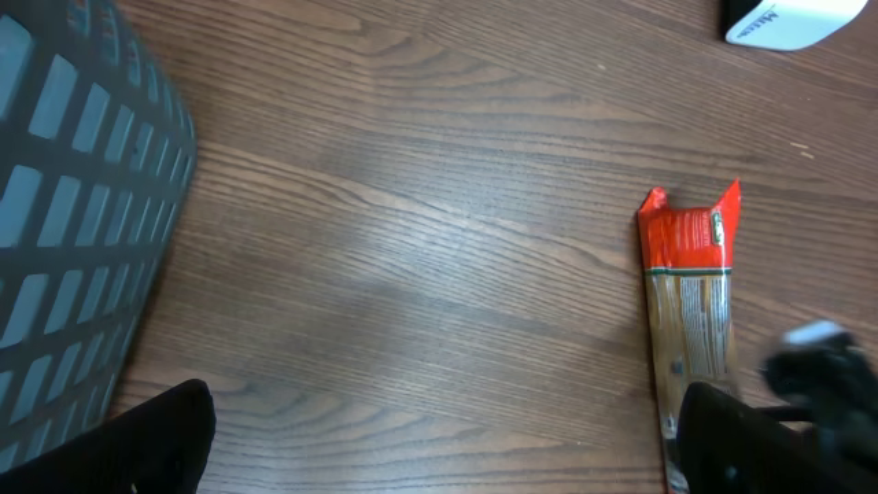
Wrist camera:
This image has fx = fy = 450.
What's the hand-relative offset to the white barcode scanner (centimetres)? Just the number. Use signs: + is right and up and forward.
(+27.9, +7.7, +34.2)
